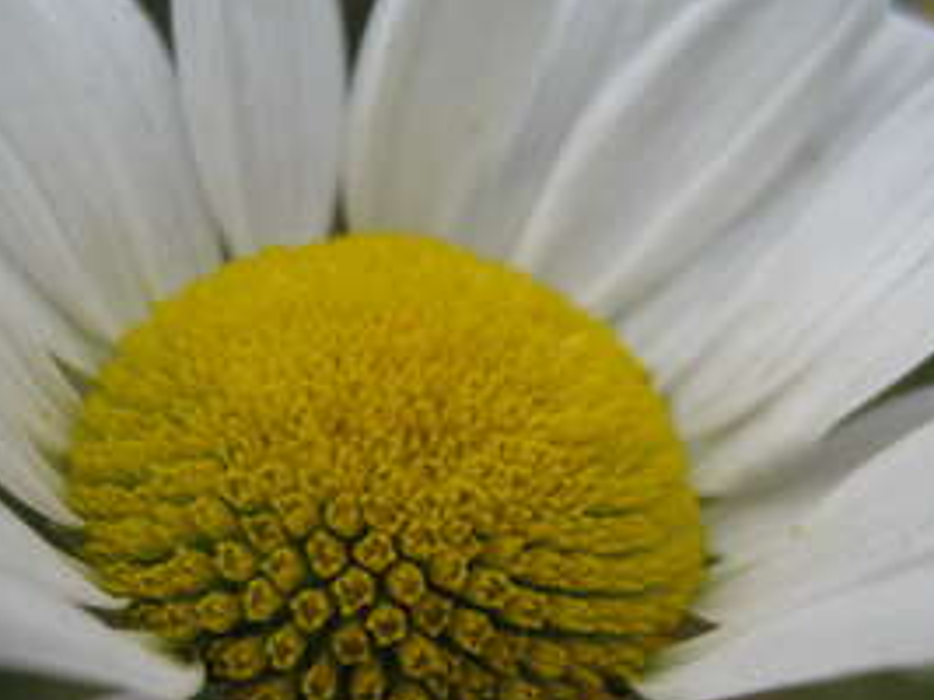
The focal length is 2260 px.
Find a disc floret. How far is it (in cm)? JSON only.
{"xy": [386, 495], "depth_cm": 5.9}
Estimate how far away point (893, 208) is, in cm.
6.8
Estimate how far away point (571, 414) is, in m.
0.06
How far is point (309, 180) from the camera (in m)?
0.07
